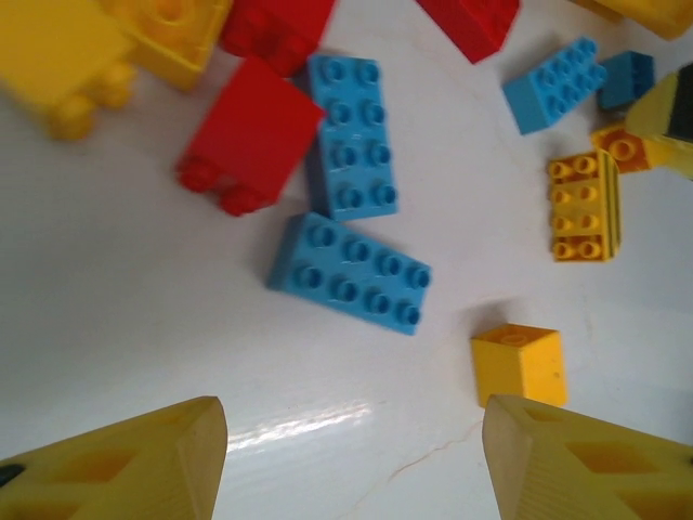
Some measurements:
**Question:** What is the fingertip distance to the long blue brick at 350,274 in m?
**Answer:** Around 0.076 meters to the long blue brick at 350,274.

**Question:** what's the side-to-side gap from the fingers to the small yellow block
I need it in m.
**Answer:** 0.080 meters right.

**Question:** The small yellow block: how far in front of the fingers, along the direction the hand points in m?
**Answer:** Roughly 0.089 meters ahead of the tips.

**Question:** Tell me how far into the scene the red brick at 249,137 sits, measured from the camera. I need it in m.
**Answer:** The depth is 0.133 meters.

**Question:** left/right + up/down from the tool axis to the red brick at 249,137
I need it in m.
**Answer:** Needs 0.033 meters left and 0.049 meters up to point at the red brick at 249,137.

